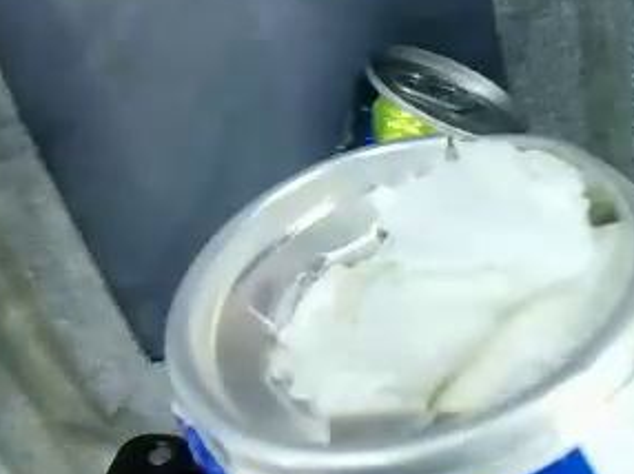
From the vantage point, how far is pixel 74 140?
0.862ft

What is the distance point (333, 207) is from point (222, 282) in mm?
17

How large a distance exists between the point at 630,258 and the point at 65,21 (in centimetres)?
20.6

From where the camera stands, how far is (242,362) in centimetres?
9.0

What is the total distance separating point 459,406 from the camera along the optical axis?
0.255 feet

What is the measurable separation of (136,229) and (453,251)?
20.9cm

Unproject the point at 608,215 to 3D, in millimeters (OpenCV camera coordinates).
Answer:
(34, -2, 89)

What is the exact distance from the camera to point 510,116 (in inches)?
9.71

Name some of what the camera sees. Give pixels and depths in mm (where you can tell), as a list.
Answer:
- blue can (426, 390): 81 mm
- crushed can (422, 91)

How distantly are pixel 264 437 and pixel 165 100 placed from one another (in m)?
0.189

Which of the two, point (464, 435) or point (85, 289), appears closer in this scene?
point (464, 435)

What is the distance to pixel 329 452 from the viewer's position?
0.079 meters

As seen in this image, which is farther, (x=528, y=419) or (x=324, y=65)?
(x=324, y=65)

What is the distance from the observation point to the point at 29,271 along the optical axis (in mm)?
287

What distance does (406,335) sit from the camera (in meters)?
0.086

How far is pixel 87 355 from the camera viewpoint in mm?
310

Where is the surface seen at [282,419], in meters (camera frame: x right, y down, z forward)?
(-0.004, 0.019, 0.084)
